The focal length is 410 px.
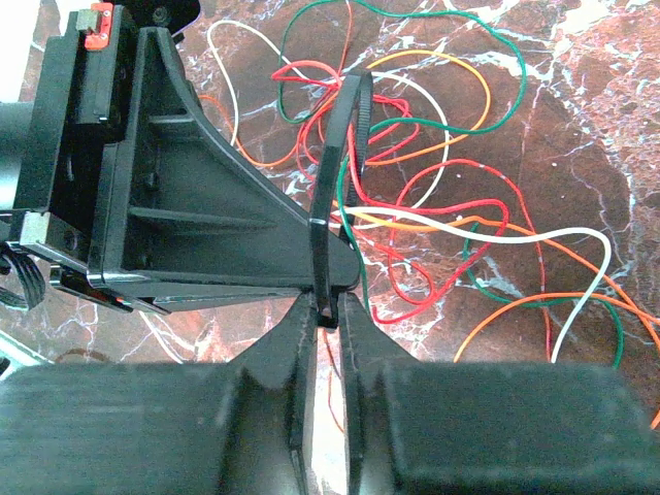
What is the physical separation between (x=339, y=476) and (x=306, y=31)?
0.299 m

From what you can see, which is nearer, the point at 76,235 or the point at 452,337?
the point at 76,235

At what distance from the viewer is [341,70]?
275 millimetres

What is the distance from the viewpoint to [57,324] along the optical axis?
391 millimetres

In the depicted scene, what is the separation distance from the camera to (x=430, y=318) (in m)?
0.228

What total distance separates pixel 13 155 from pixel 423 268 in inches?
7.51

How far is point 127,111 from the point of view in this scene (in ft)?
0.453

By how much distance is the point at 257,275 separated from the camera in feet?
0.453

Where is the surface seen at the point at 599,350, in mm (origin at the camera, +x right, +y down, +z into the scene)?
(126, 47, 190)

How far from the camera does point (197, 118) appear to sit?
14.6cm

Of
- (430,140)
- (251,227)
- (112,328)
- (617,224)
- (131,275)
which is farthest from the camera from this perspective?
(112,328)

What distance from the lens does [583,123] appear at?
20.4 centimetres

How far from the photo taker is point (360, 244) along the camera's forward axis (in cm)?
25.3

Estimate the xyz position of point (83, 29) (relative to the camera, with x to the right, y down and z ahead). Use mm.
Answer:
(-84, -74, 134)

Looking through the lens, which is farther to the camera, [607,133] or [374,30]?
[374,30]

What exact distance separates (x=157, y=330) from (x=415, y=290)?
21.5 centimetres

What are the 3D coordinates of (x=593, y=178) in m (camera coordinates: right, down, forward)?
(0.129, -0.036, 0.199)

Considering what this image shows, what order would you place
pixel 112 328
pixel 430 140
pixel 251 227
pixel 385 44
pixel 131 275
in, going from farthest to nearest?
pixel 112 328, pixel 385 44, pixel 430 140, pixel 251 227, pixel 131 275

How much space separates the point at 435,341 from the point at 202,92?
0.883 ft

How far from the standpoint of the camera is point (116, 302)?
15.1 cm

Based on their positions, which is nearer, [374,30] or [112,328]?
[374,30]

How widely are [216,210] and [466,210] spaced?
14.2cm

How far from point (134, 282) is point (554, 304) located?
0.189 meters
